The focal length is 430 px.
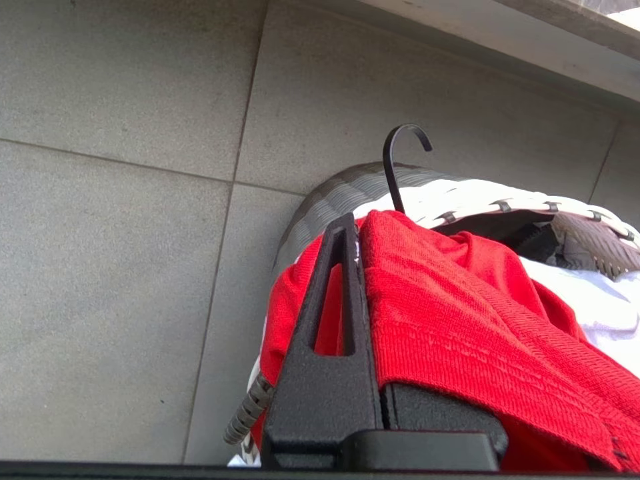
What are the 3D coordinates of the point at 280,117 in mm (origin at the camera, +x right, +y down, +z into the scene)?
(-53, -166, 587)

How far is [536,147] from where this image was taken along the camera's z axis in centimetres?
70.7

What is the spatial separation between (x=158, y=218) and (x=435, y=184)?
38.9 cm

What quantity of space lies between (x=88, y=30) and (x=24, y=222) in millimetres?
246

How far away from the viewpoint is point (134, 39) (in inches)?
20.38

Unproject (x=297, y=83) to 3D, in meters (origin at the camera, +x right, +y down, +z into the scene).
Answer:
(-0.030, -0.208, 0.579)

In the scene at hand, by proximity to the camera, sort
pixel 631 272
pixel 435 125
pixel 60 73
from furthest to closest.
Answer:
pixel 435 125 → pixel 60 73 → pixel 631 272

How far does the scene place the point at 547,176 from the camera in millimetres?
731

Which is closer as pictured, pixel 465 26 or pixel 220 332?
pixel 465 26

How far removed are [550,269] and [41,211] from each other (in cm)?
57.6

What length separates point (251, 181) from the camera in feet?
1.976

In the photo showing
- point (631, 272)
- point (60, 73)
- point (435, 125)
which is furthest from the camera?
point (435, 125)

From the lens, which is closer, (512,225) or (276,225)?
(512,225)

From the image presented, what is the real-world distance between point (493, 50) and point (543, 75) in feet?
0.387

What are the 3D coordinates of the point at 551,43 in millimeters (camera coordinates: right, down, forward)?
(257, -218, 478)

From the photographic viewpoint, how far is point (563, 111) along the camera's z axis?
701 mm

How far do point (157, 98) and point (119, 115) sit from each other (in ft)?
0.166

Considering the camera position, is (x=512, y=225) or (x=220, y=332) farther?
(x=220, y=332)

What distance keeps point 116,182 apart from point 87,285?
0.148 metres

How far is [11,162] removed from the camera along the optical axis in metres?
0.521

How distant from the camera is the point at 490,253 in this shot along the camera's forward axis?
258 mm

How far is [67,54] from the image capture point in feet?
1.655

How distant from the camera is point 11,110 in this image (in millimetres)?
506
